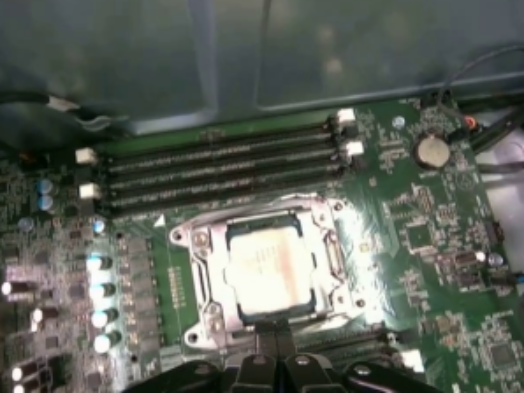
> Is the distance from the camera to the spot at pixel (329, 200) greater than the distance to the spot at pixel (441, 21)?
yes
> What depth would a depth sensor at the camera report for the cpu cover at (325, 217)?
around 20.0cm
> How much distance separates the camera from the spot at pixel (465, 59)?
around 19.7cm
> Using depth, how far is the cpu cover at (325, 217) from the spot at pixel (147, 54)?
around 12.4cm
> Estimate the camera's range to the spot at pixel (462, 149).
around 22.3cm
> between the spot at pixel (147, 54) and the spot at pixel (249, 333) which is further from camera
the spot at pixel (249, 333)
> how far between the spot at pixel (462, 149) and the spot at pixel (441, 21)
around 9.4cm
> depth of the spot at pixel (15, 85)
around 14.4cm
